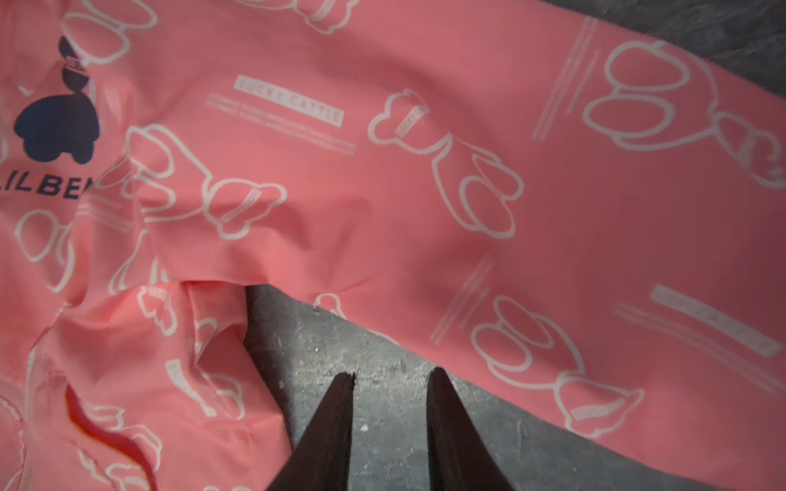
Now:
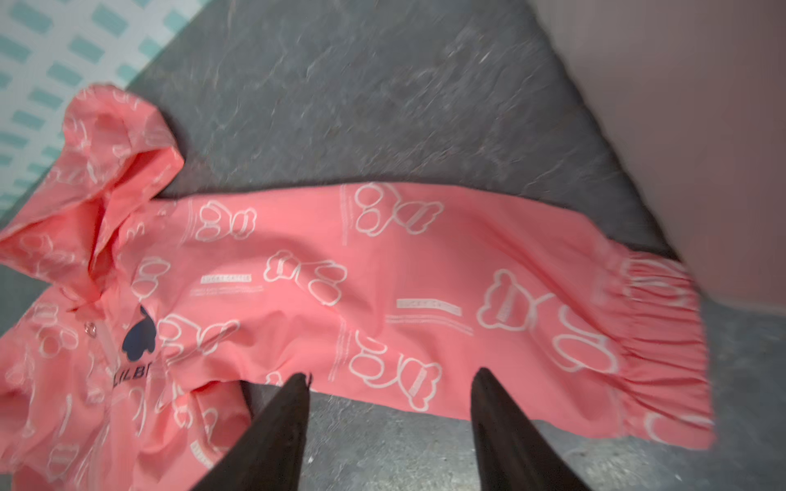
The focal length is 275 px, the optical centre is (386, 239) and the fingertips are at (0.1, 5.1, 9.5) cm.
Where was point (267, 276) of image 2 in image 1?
[374, 130]
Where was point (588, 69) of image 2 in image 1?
out of view
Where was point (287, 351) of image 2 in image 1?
[363, 271]
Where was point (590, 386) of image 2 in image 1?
out of view
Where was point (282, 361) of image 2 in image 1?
[351, 283]
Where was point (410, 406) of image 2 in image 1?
[564, 426]
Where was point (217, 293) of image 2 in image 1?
[261, 123]
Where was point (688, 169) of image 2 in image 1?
out of view
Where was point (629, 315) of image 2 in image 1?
out of view
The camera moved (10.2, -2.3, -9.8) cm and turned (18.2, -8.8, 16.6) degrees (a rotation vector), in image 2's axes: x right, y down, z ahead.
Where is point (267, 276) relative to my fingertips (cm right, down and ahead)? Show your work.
Match in image 1: (374, 130)
Lens distortion: small
Corrected for the turn = (374, 130) rotated by (-18.2, 8.8, -16.6) degrees = (399, 223)
Disparity in x = 399 − 267 = 132 px
Pixels from centre = 399 − 386 = 13 px
Depth = (focal length × move right − pixels from centre × move ahead) / disparity = (275 × 10.2 − 13 × (-9.8)) / 132 = (2805 − (-127.4)) / 132 = 2932.4 / 132 = 22.2 cm
Right of the camera ≈ -9.7 cm
Down from the camera ≈ 2.8 cm
From the fingertips = (right, down, depth) − fingertips = (-9.7, 2.8, 22.2) − (0.1, 5.1, 9.5) = (-9.8, -2.3, 12.7) cm
Is that point where the fingertips would close? no
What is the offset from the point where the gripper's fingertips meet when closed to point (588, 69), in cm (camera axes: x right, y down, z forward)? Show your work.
Match in image 1: out of view, so can't triangulate
Depth by eye ≈ 14.5 cm
Right of the camera ≈ 10.7 cm
Down from the camera ≈ -8.4 cm
From the fingertips = (right, down, depth) − fingertips = (10.7, -8.4, 14.5) − (0.1, 5.1, 9.5) = (10.6, -13.5, 5.0) cm
Is that point where the fingertips would close? no
